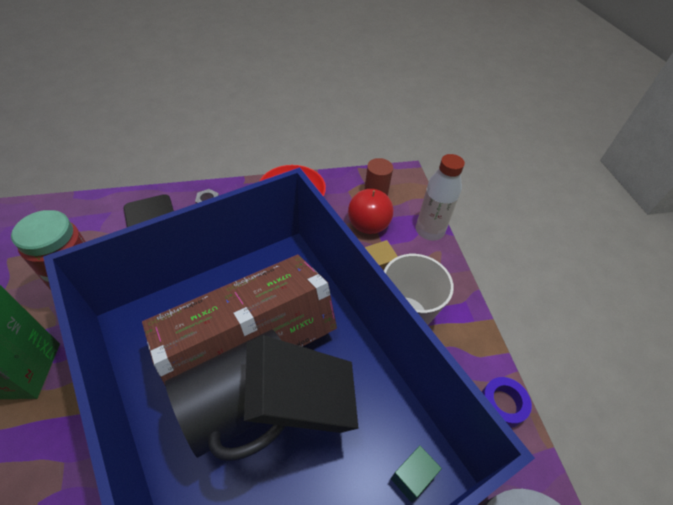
[INFO] camera depth of the block at (x=415, y=474): 40.8 centimeters.
[INFO] proximity winner the point at (x=109, y=252) vs the cup at (x=421, y=283): The point at (x=109, y=252).
[INFO] the box at (x=299, y=387) or the point at (x=625, y=396) nearer camera: The box at (x=299, y=387).
[INFO] the point at (x=304, y=441) camera range: 45.1 centimeters.
